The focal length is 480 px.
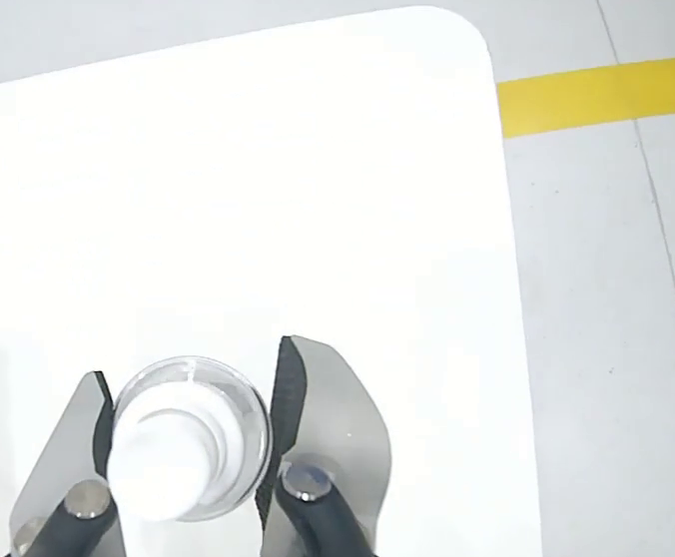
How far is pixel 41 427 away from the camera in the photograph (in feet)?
0.64

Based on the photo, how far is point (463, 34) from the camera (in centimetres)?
24.7

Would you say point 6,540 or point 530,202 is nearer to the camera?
point 6,540

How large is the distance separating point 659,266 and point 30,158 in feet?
3.04

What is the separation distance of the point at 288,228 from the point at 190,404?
0.14 meters

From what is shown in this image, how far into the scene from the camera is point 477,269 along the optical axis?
0.728 ft

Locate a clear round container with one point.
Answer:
(191, 453)

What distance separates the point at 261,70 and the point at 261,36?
0.058ft

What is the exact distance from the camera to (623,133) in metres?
0.94

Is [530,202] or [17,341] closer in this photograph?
[17,341]

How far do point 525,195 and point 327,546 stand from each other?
35.44 inches

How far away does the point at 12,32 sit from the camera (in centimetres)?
92.1

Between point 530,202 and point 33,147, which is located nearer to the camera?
point 33,147

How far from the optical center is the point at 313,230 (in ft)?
0.73

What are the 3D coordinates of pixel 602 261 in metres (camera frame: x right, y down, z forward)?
(0.409, -0.022, 0.882)

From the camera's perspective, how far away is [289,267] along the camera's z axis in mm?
217

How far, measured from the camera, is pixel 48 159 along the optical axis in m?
0.22

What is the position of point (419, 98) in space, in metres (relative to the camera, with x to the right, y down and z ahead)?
(0.034, -0.078, 0.239)
